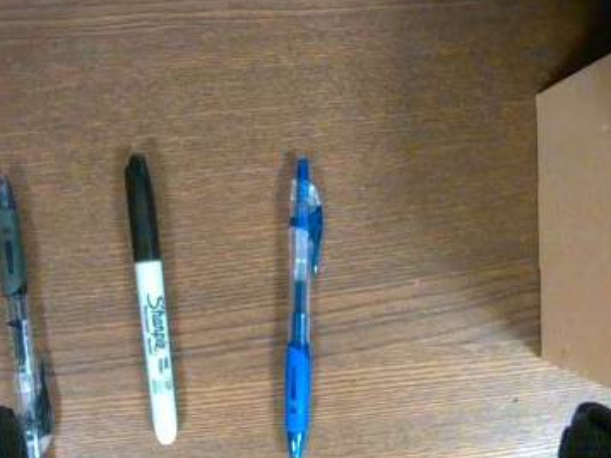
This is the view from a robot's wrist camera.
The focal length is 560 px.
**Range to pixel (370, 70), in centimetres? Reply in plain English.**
Pixel (370, 70) lies at roughly 27.7cm from the camera.

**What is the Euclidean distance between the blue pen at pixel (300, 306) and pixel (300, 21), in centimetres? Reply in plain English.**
The 3D distance between the blue pen at pixel (300, 306) and pixel (300, 21) comes to 14.0cm.

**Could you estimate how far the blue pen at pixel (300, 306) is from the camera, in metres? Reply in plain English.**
The distance between the lens and the blue pen at pixel (300, 306) is 0.265m.

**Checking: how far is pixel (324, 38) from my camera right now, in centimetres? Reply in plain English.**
From where the picture was taken, pixel (324, 38) is about 27.7cm away.

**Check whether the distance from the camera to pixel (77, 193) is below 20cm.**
nope

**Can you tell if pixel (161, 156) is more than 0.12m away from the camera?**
yep

